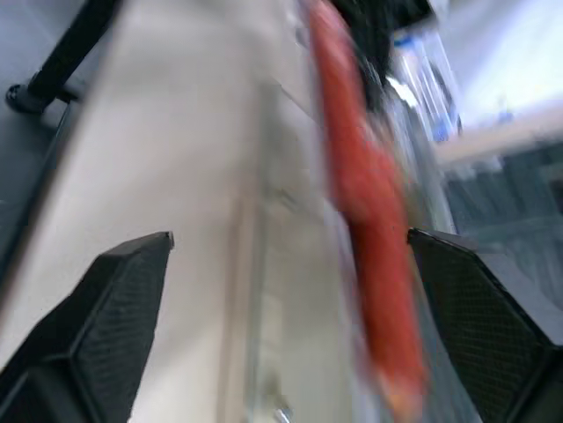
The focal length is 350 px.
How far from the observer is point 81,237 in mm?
141

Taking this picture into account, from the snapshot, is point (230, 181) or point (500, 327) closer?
point (500, 327)

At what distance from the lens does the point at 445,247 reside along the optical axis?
0.083 meters

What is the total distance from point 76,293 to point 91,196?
0.096m

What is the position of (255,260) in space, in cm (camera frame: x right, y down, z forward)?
(-1.3, 2.9, 20.6)

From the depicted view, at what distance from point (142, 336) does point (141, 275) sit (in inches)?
0.55

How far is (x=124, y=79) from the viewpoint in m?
0.181

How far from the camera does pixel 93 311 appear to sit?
0.061m

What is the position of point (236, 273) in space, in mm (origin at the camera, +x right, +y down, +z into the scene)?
(-22, 34, 191)

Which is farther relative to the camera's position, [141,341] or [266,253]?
[266,253]

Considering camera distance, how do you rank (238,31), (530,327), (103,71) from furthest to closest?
1. (238,31)
2. (103,71)
3. (530,327)

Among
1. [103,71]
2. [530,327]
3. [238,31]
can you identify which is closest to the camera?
[530,327]

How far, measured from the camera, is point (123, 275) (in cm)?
7.1

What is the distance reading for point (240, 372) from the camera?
0.562ft

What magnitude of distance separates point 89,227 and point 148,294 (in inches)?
3.10

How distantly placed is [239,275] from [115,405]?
0.414 feet

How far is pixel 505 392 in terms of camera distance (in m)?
0.064

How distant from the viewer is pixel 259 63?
0.285 m

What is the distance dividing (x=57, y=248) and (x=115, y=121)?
2.73 inches

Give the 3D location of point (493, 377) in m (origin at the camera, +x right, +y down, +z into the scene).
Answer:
(0.042, 0.032, 0.066)

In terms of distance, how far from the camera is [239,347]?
0.176 m

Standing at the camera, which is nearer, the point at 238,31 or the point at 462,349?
the point at 462,349

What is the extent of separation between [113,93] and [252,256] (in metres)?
0.114
